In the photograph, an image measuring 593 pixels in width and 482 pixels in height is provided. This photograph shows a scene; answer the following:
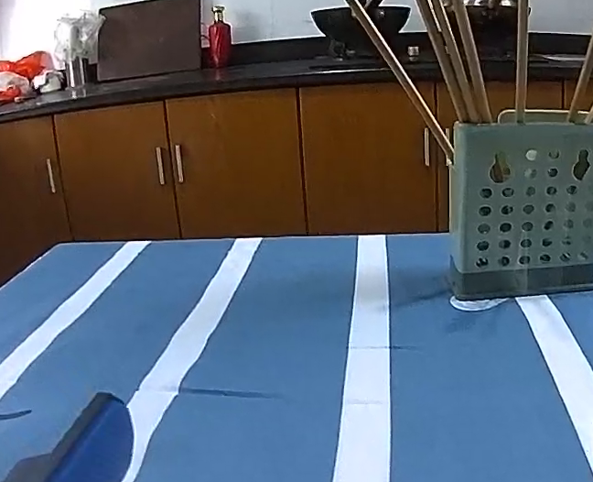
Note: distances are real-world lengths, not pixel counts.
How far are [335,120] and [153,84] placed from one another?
0.560m

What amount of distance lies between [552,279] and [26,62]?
219.3 centimetres

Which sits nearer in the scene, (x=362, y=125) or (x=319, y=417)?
(x=319, y=417)

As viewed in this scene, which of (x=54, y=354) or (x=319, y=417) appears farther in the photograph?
(x=54, y=354)

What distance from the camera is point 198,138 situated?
1.576 meters

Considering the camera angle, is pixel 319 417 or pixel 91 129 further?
pixel 91 129

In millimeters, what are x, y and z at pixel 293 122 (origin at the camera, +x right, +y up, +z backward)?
(-12, 328, -1541)

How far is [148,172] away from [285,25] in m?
0.798

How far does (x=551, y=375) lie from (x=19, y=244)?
179.6 centimetres

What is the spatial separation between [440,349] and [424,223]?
1.274 meters

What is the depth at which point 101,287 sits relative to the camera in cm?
52.0

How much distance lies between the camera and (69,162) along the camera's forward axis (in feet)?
5.347

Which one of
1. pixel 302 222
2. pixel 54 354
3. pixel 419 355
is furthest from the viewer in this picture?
pixel 302 222

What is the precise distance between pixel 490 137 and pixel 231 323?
24.0 cm

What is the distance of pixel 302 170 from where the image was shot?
62.39 inches

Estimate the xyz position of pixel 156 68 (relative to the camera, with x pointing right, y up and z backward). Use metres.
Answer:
(-0.539, 0.643, -2.007)

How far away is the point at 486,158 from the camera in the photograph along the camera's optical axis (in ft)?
1.295

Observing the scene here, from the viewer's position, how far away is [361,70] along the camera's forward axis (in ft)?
4.851

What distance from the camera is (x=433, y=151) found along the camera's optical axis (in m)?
1.535

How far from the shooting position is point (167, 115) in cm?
156.0

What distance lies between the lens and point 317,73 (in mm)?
1496

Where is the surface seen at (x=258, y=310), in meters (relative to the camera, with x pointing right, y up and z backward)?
(-0.031, -0.055, -0.450)

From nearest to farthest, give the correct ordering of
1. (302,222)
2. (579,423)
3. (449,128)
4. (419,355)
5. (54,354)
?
1. (579,423)
2. (419,355)
3. (54,354)
4. (449,128)
5. (302,222)
